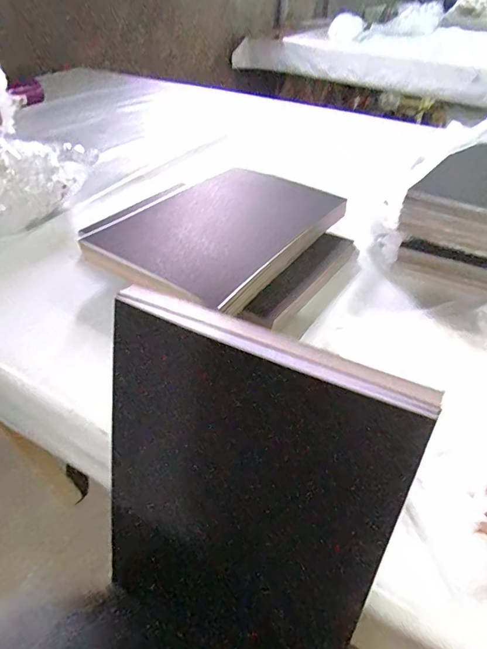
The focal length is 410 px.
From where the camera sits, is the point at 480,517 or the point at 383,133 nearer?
the point at 480,517

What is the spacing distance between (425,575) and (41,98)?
1.456 meters

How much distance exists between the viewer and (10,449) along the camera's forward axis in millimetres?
1160

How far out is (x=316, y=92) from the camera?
93.99 inches

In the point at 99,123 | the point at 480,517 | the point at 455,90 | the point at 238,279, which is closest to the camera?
the point at 480,517

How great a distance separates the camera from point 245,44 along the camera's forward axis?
232.0cm

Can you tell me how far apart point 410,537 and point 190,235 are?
0.448 metres

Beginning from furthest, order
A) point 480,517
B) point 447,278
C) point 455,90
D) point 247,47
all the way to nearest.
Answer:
point 247,47
point 455,90
point 447,278
point 480,517

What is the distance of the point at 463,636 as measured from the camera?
0.316m

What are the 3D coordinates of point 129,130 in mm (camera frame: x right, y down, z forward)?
(-328, -560, 1190)

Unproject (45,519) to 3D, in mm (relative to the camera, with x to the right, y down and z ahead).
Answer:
(-553, 546, 1158)

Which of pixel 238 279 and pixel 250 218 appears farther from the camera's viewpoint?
pixel 250 218

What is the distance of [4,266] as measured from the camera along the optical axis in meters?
0.669

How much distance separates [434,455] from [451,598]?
0.125 meters

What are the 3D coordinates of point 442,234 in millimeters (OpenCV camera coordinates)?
(284, -128, 591)

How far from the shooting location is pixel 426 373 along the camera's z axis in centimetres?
50.8

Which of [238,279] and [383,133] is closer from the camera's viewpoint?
[238,279]

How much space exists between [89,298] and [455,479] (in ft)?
1.661

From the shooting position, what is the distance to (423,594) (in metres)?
0.332

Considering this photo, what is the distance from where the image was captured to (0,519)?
1.133m

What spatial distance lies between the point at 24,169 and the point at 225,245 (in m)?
0.375

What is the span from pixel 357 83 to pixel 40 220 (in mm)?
2210

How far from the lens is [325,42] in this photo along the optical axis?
2273mm
